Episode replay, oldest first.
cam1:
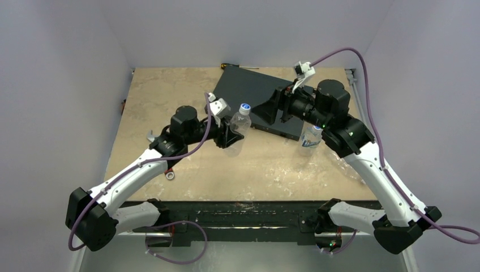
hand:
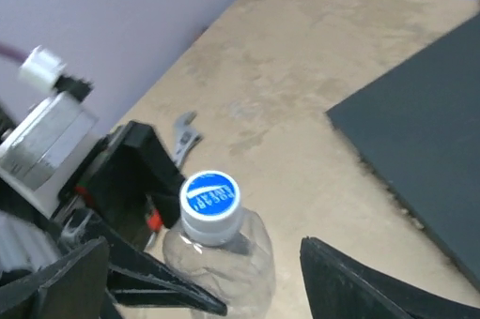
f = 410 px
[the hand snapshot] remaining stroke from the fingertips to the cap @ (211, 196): 4.6 cm.
